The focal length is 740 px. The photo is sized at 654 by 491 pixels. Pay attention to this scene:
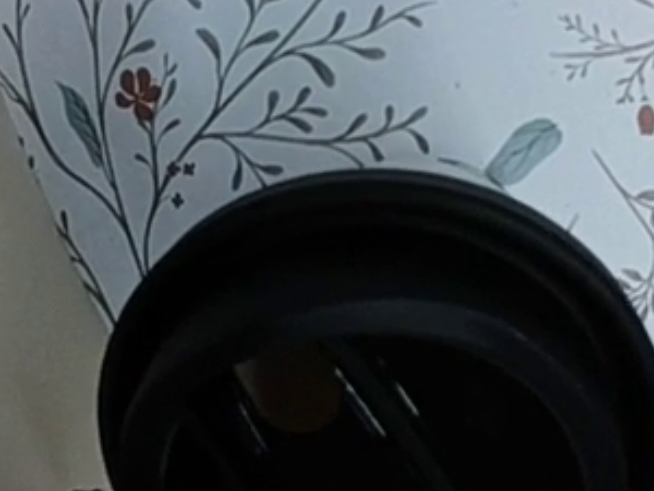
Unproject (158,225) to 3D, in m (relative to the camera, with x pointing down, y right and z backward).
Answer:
(-0.005, -0.052, -0.224)

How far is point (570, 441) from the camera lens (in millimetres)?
89

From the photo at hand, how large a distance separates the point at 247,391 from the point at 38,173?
6.40 inches

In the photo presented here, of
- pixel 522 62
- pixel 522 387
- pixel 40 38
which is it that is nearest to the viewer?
pixel 522 387

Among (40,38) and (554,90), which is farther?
(40,38)

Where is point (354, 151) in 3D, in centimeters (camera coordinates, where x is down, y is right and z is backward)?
(-2.6, 0.8, -20.7)

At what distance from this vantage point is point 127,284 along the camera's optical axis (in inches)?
9.13

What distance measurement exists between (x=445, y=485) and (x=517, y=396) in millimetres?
16

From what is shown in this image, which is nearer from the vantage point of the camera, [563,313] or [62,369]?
[563,313]

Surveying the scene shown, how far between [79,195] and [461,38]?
0.414 feet

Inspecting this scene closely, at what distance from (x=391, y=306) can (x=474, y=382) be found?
0.01 m

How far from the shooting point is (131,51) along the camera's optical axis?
211mm

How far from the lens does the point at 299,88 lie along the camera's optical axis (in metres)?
0.20

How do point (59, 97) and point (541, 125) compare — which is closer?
point (541, 125)

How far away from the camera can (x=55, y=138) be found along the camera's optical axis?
0.732 feet

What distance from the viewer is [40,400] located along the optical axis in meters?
0.19

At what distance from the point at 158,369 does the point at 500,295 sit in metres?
0.04

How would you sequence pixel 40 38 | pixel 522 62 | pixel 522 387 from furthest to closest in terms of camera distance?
1. pixel 40 38
2. pixel 522 62
3. pixel 522 387

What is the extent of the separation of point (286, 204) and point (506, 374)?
37mm

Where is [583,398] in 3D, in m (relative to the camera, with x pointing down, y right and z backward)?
(0.019, 0.031, -0.088)

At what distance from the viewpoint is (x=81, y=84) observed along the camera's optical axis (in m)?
0.22

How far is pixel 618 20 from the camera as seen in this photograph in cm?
18.3

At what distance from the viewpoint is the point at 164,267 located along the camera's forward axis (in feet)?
0.35
